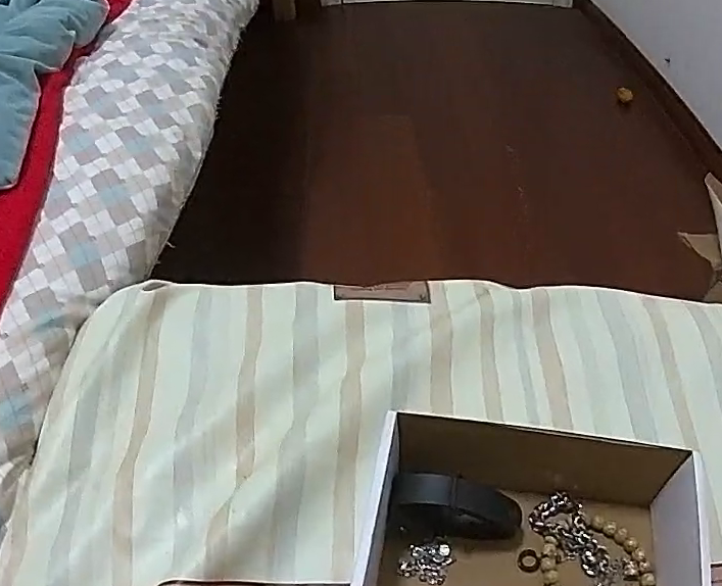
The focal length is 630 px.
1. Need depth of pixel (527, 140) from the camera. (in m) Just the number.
1.468
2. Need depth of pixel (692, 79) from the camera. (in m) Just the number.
1.420
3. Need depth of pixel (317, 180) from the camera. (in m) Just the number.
1.374
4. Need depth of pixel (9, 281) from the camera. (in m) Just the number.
0.482
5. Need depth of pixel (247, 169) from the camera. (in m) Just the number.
1.414
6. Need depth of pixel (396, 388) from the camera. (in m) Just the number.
0.411
